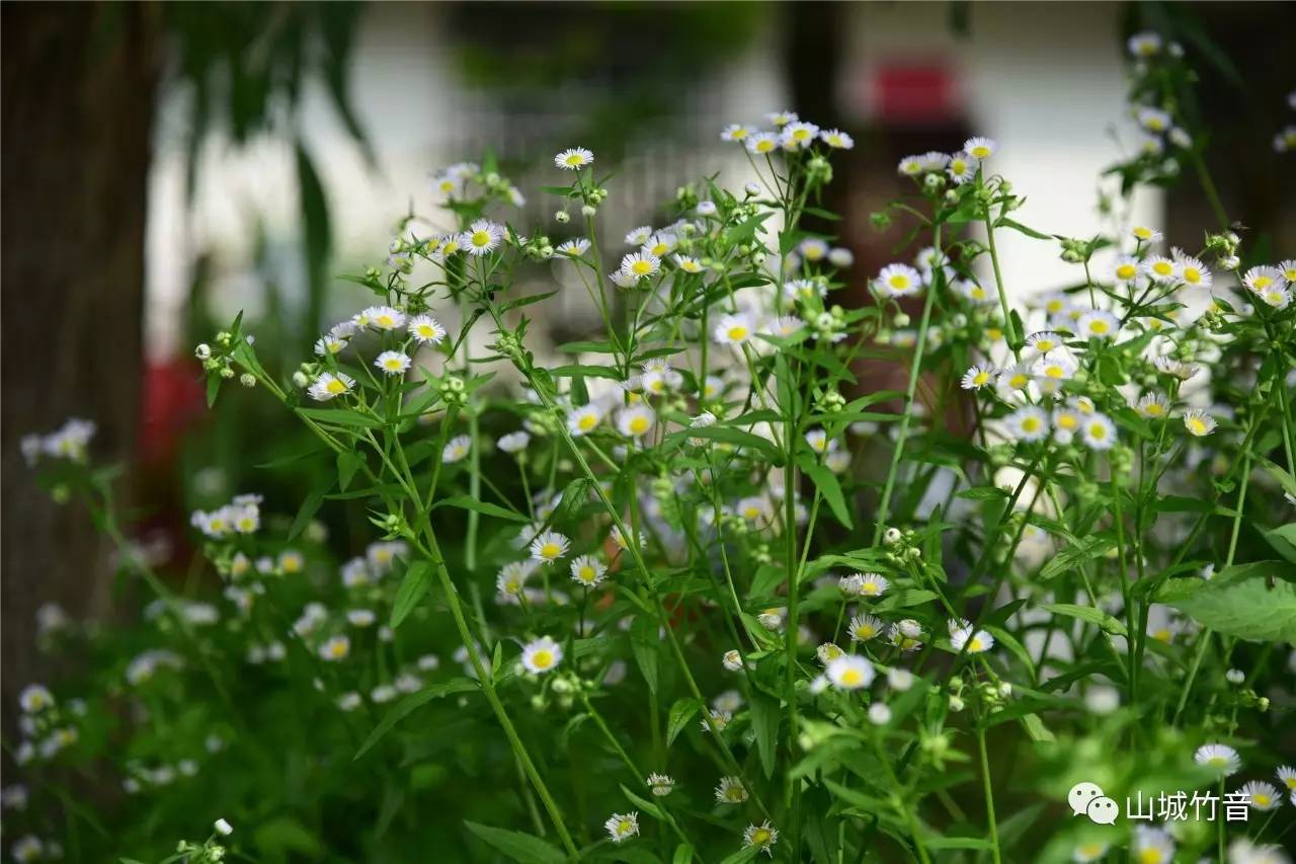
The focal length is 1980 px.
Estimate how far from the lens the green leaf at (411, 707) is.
Roughly 81.6 centimetres
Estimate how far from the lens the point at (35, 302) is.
Roughly 115.7 centimetres
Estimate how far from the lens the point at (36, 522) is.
Roughly 114.9 centimetres
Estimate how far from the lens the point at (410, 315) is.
Roughly 85.0 centimetres
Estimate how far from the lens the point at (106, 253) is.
Roughly 116.8 centimetres
